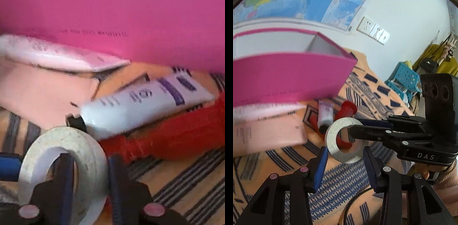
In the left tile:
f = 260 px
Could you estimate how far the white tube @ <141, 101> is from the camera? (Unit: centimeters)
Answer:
15.9 cm
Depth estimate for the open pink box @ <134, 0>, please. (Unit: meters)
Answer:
0.166 m
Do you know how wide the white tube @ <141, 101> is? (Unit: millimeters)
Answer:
27 mm
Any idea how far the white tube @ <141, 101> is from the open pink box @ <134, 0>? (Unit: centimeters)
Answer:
6.9 cm
